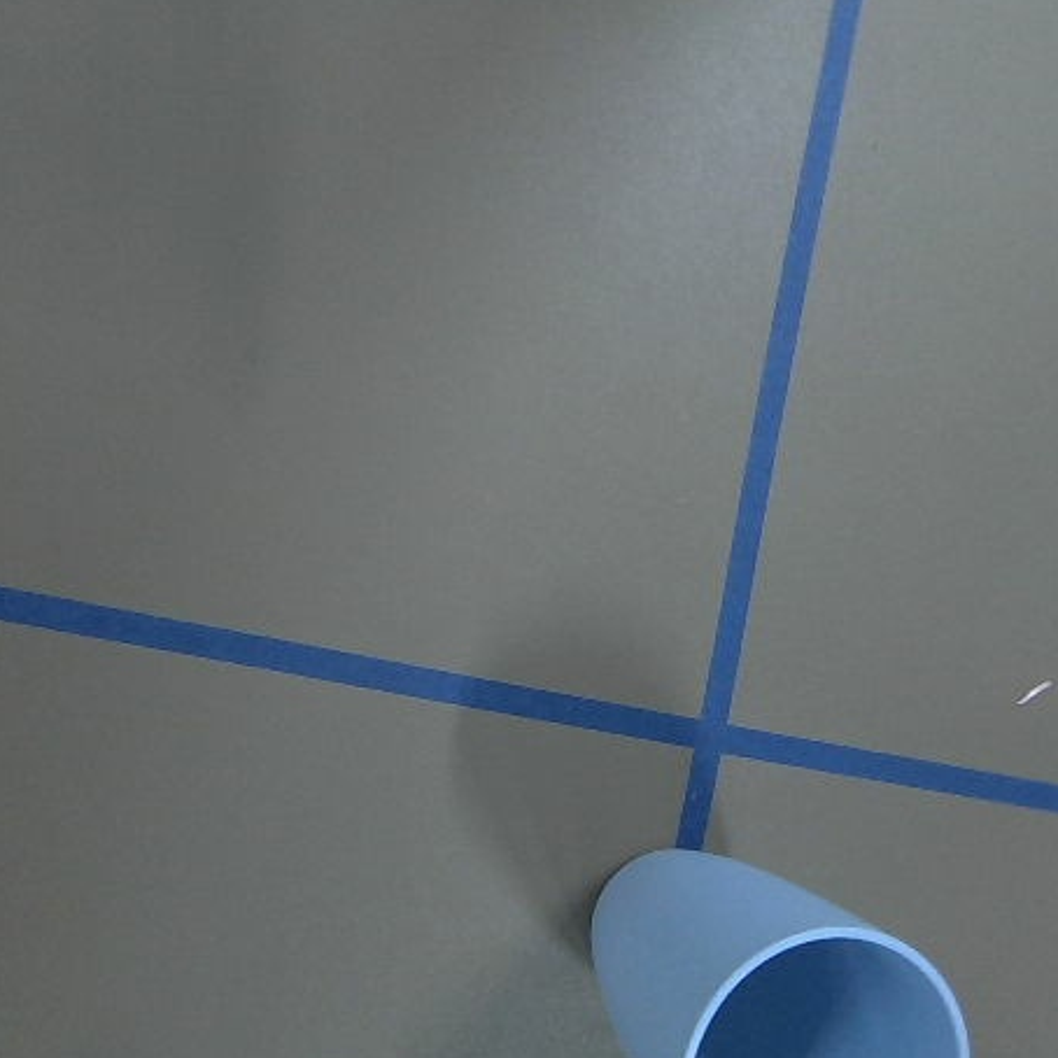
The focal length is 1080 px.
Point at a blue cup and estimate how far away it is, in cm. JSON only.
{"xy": [763, 944], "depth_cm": 26.2}
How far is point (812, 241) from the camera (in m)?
0.37
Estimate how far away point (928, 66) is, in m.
0.38
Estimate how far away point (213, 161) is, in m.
0.33
